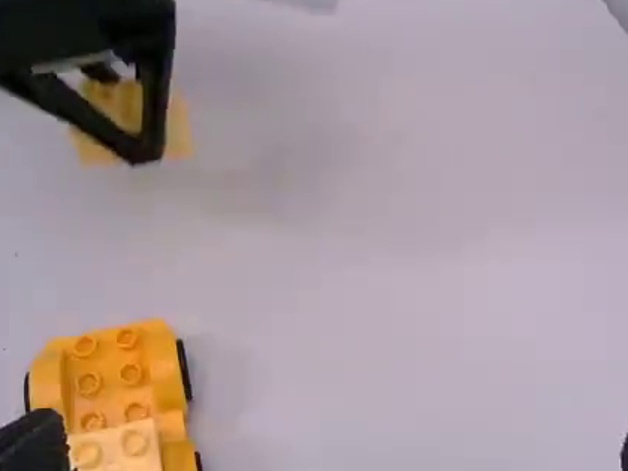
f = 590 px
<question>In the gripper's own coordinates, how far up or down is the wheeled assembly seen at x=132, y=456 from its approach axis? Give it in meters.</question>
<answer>0.089 down</answer>
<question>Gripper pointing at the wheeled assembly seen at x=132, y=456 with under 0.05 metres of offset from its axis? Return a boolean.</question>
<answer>false</answer>
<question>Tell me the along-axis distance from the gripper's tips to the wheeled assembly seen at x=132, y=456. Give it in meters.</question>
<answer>0.077</answer>
